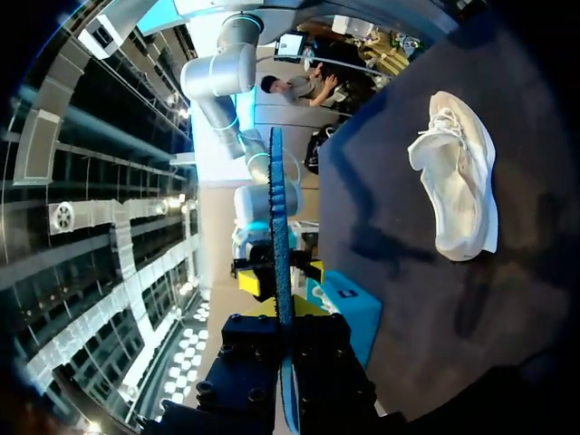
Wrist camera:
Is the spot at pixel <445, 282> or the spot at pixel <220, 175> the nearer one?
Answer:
the spot at pixel <445, 282>
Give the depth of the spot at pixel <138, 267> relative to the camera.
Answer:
approximately 415 centimetres
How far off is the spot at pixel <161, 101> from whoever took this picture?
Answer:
approximately 437 centimetres
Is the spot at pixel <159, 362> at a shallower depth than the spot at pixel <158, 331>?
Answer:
yep
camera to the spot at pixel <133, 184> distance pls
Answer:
approximately 418 centimetres
